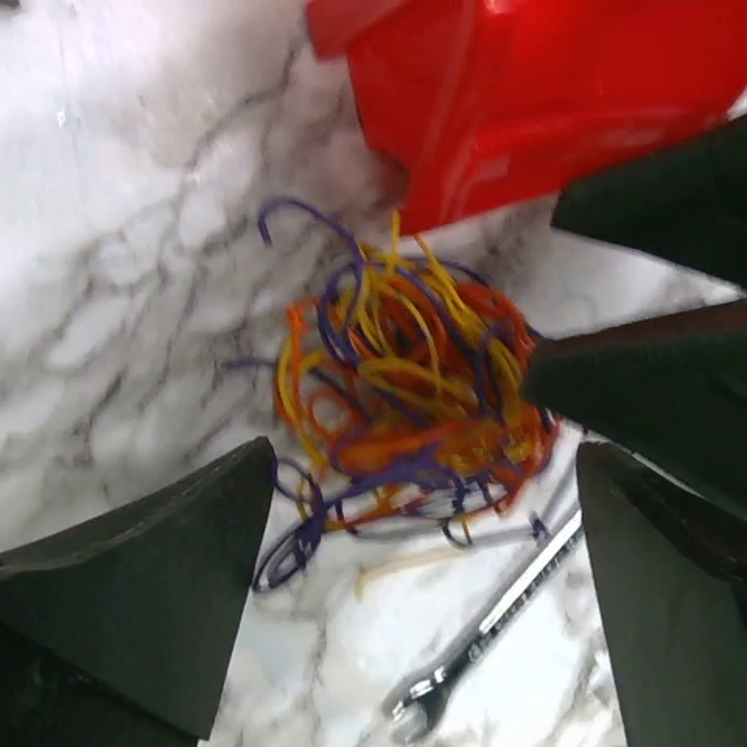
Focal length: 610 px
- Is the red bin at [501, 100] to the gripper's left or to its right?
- Right.
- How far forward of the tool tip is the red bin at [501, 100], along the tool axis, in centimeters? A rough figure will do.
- Roughly 4 centimeters.
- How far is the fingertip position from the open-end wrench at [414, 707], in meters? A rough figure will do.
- Roughly 0.13 meters.
